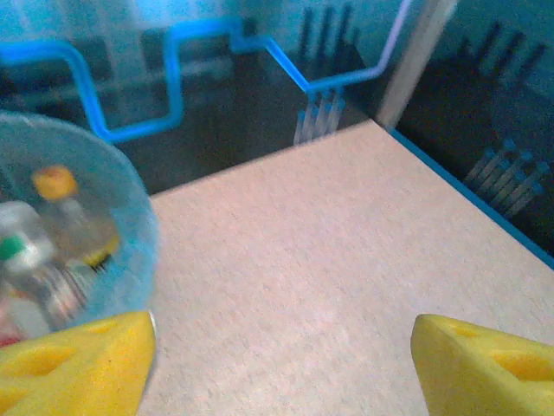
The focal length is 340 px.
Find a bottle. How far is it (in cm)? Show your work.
Location: (80, 223)
Edges: (47, 230), (101, 203)
Apparent size = √((101 - 47)² + (230 - 203)²) = 60 px
Real size ≈ 5.4 cm
Depth = focal length · real size / apparent size = 340 · 5.4 / 60 = 30.6 cm
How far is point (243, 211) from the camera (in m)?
0.63
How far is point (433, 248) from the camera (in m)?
0.64
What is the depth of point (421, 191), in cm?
73.4
